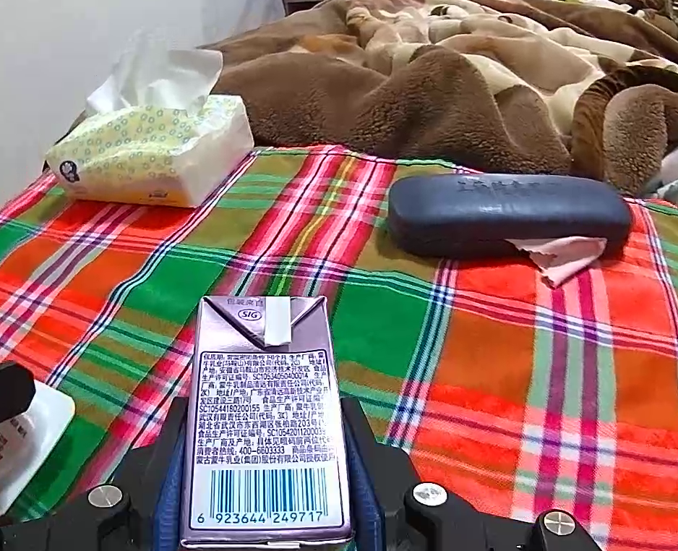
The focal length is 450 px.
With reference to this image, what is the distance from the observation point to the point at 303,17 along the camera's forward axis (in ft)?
2.601

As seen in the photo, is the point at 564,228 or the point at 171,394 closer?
the point at 171,394

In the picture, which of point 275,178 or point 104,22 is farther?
point 104,22

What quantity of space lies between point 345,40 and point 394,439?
67.7 centimetres

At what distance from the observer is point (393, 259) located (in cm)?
23.0

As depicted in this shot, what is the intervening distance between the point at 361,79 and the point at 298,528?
439 millimetres

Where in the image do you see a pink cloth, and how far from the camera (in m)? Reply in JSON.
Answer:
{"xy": [567, 253], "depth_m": 0.219}

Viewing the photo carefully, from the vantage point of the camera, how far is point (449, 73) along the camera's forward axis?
0.416m

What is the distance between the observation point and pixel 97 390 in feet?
0.572

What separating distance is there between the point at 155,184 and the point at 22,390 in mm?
185

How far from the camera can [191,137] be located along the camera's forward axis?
27.2 centimetres

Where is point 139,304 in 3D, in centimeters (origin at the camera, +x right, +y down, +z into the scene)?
(-10.4, 1.5, 21.6)

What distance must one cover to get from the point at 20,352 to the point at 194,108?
7.67 inches

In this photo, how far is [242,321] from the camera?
11.7cm

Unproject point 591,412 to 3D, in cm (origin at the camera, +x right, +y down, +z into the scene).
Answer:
(10.8, 5.3, 15.8)

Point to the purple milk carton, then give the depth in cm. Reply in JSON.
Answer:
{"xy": [267, 423], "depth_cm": 9.7}

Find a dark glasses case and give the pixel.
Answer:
[509,213]

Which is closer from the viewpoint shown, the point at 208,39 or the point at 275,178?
the point at 275,178

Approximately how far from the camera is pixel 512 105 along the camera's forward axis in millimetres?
437

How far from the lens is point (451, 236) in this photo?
0.223 metres
